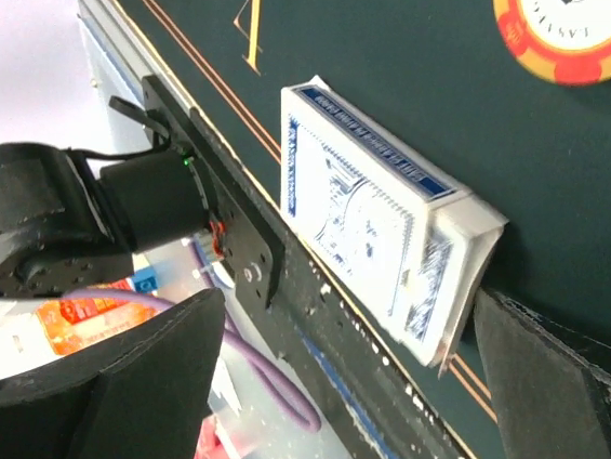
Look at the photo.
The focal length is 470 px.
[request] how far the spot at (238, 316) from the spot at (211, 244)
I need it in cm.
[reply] 7.7 cm.
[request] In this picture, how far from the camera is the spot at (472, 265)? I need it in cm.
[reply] 13.7 cm.
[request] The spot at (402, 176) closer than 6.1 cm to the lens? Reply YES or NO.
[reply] NO.
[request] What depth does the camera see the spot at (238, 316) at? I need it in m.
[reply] 0.420 m.
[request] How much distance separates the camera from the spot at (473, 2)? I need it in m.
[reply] 0.125 m.
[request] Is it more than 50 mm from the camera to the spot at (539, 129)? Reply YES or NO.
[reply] YES.
